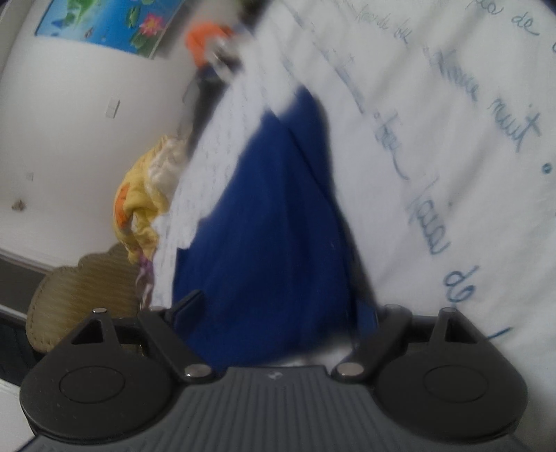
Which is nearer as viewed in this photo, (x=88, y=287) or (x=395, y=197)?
(x=395, y=197)

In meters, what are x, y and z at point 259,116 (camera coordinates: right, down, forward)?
(-0.029, -0.181, 0.368)

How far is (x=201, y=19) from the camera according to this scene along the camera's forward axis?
163.3cm

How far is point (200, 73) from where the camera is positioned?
107.0 centimetres

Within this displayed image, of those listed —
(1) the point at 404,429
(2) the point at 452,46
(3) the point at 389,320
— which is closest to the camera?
(1) the point at 404,429

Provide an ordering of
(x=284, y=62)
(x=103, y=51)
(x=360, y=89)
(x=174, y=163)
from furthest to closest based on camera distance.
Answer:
(x=103, y=51), (x=174, y=163), (x=284, y=62), (x=360, y=89)

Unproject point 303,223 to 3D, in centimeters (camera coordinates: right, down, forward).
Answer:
(1.8, -0.8, 18.5)

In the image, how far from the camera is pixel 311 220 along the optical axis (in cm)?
18.2

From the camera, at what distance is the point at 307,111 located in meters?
0.232

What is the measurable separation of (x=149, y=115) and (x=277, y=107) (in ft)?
7.219

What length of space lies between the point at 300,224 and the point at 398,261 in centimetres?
7.7

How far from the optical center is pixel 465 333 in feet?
0.219

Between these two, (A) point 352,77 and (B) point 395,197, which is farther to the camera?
(A) point 352,77

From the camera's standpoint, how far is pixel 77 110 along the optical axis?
5.369ft

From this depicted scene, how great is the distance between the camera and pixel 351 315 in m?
0.137

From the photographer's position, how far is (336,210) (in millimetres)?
184

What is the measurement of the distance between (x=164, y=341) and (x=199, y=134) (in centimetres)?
86.1

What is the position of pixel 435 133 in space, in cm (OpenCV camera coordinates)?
(9.0, -5.7, 12.0)

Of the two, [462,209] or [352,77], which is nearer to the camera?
[462,209]

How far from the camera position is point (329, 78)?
8.89 inches

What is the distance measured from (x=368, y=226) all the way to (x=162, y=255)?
0.815 meters

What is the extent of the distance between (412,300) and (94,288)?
1.996 meters

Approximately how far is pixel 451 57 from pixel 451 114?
0.048 metres
